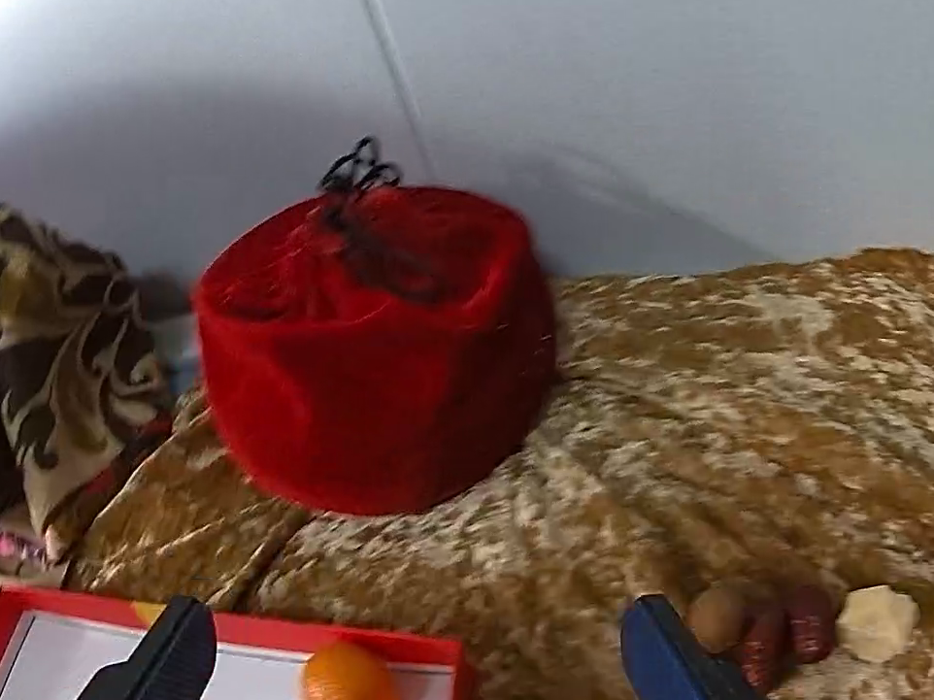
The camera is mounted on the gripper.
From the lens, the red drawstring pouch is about 214 millimetres away.
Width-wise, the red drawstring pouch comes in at 161 millimetres.
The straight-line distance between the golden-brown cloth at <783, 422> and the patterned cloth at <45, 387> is 368 millimetres.
